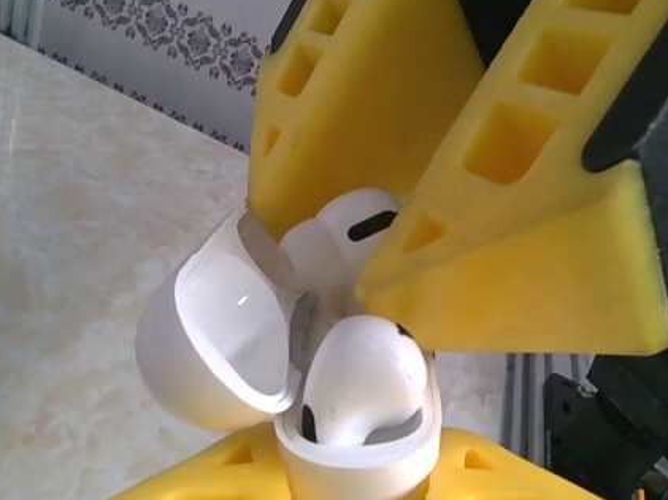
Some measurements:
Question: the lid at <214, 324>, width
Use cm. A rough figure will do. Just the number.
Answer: 2

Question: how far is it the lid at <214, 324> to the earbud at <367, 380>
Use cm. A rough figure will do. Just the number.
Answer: 2

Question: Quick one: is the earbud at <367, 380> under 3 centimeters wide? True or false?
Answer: true

